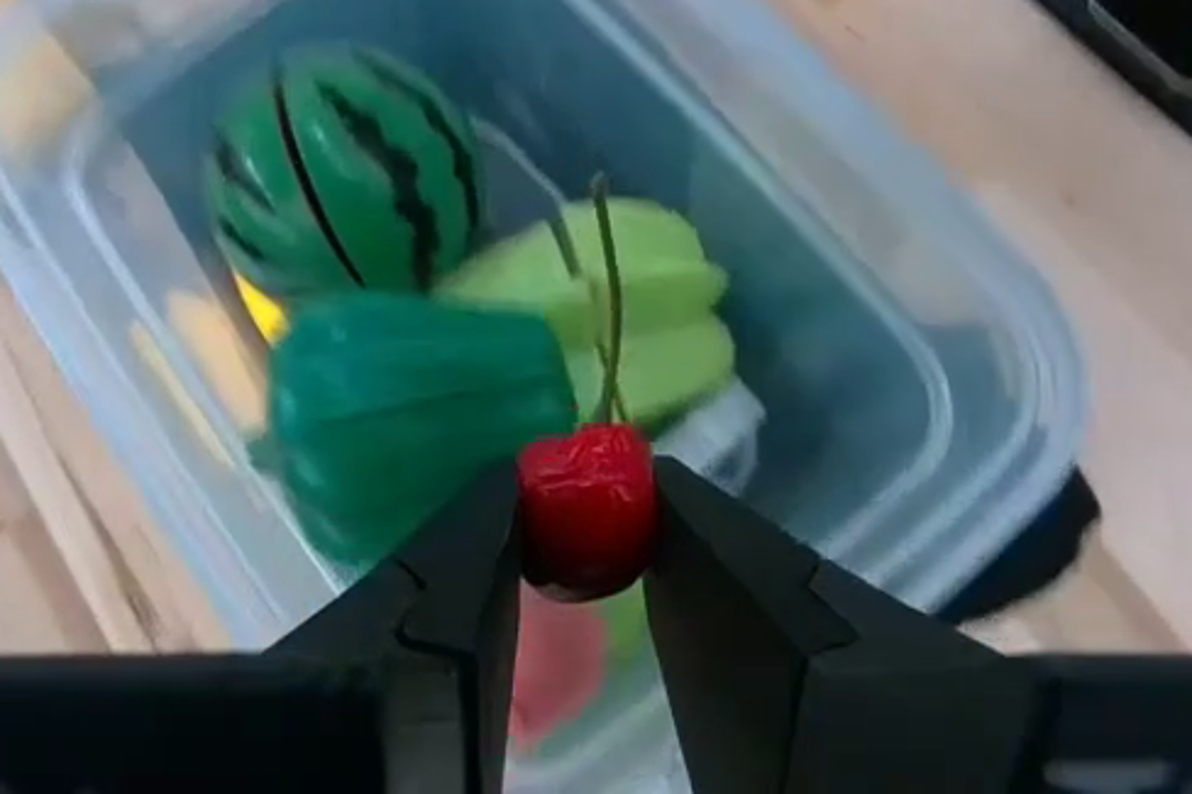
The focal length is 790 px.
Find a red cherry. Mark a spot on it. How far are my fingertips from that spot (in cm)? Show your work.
Where the fingertips would meet: at (594, 499), depth ≈ 11.0 cm
Red cherry: at (589, 484), depth ≈ 9.1 cm
Ahead = object depth - fingertip depth = 9.1 - 11.0 = -1.9 cm
Right of the fingertips ≈ -0.2 cm
Down from the fingertips ≈ -0.5 cm
Total distance = sqrt(ahead^2 + right^2 + down^2) = sqrt((-1.9)^2 + (-0.2)^2 + (-0.5)^2) = 2.0 cm
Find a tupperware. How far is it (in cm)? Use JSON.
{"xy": [883, 389], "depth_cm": 15.2}
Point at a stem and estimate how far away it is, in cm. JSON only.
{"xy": [616, 321], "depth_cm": 16.4}
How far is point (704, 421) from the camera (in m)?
0.190
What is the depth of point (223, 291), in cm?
22.0
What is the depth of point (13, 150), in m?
0.141
